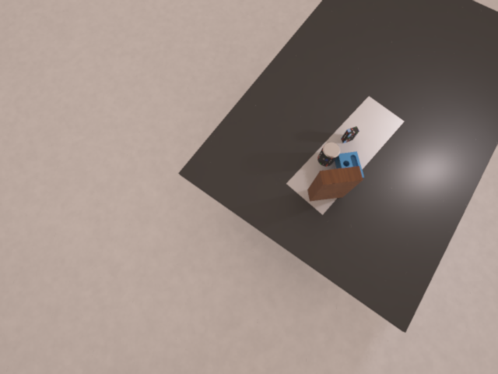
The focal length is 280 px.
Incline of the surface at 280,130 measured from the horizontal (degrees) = 0°
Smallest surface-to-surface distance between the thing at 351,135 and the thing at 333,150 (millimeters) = 84 millimetres
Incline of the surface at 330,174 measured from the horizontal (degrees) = 0°
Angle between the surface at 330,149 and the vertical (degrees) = 90°
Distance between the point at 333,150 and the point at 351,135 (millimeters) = 140 millimetres
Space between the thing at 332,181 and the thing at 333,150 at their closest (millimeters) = 96 millimetres
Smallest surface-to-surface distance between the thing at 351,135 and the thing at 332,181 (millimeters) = 211 millimetres
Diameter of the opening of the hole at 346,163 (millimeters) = 28 millimetres
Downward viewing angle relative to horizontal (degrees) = 72°
